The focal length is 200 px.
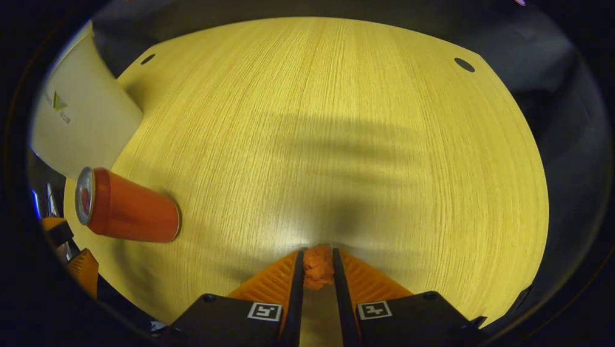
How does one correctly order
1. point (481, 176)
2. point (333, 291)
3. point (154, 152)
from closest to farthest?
point (333, 291) → point (481, 176) → point (154, 152)

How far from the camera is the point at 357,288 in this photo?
0.088 meters

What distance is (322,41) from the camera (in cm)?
26.6

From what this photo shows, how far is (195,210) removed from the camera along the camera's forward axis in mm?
174

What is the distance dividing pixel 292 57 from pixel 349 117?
0.155m

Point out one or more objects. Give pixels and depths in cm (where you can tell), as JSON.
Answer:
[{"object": "wooden table", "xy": [342, 123], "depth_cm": 20.1}, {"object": "bin", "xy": [84, 117]}, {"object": "can", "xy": [132, 215]}, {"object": "orange crumpled paper", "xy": [318, 268], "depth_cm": 12.3}]

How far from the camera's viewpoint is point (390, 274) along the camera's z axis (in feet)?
0.477

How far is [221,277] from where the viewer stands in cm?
15.1

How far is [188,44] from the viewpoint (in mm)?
305

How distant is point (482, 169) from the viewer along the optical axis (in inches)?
6.74

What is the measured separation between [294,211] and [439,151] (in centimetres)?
17.5

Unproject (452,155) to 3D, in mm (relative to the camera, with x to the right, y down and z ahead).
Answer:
(169, -22, 181)

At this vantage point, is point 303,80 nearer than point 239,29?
Yes

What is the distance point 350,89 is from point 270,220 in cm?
19.5

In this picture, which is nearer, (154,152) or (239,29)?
(154,152)

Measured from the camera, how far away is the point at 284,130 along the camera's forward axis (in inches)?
7.91

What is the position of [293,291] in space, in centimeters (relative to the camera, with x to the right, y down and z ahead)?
(-0.9, 7.4, 8.9)

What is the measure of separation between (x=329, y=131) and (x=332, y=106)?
0.131 ft
